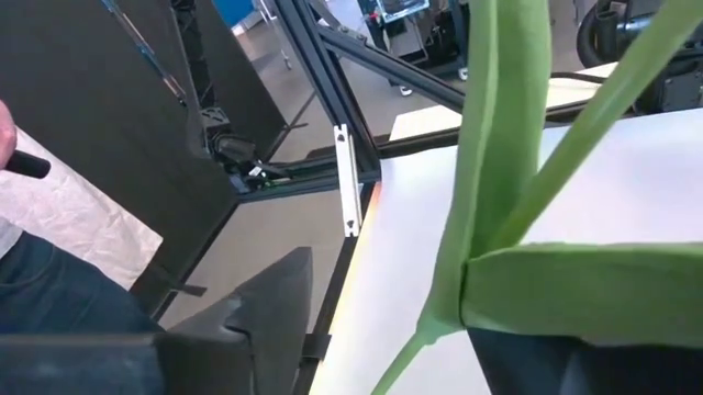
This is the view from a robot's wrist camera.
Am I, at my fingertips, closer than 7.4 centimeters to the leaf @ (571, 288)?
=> yes
